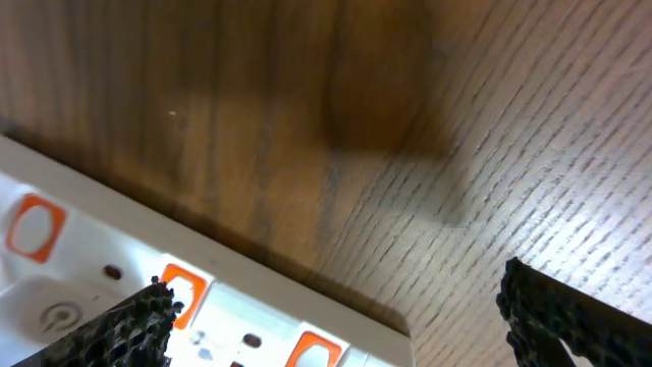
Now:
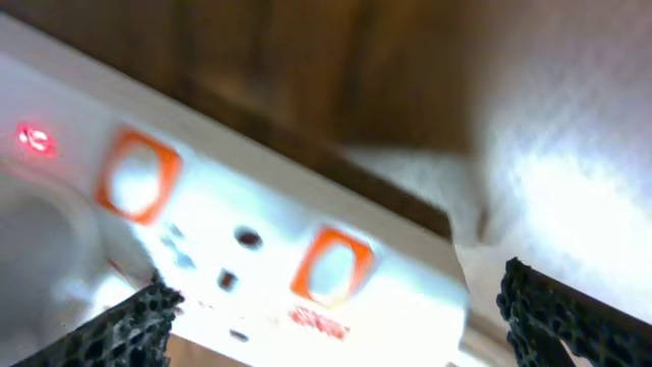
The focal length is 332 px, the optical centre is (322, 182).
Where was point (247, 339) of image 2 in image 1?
out of view
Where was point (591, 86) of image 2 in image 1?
[488, 234]
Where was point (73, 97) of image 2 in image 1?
[139, 245]
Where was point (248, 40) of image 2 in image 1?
[255, 200]
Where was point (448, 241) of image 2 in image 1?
[406, 334]
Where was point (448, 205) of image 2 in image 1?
[404, 312]
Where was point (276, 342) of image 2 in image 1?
out of view
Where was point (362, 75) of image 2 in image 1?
[332, 224]
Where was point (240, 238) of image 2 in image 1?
[248, 341]
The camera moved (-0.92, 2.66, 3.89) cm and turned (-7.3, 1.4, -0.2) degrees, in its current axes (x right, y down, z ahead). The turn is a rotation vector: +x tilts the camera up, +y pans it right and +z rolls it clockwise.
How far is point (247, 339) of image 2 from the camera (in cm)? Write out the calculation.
In image 1: out of view, so can't triangulate
Depth by eye ≈ 10.2 cm
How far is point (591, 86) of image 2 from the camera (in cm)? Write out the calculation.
In image 1: (488, 234)
Lens distortion: small
Without the rotation = (488, 234) rotated by (7.3, -1.4, 0.2) degrees = (476, 191)
Parallax in x = 476 - 591 = -115 px
Pixels from centre = 476 - 322 = 154 px
Depth = (focal length * move right - pixels from centre * move ahead) / parallax = (332 * (-0.92) - 154 * 3.89) / (-115) = (-305.44 - 599.06) / (-115) = -904.5 / (-115) = 7.9 cm
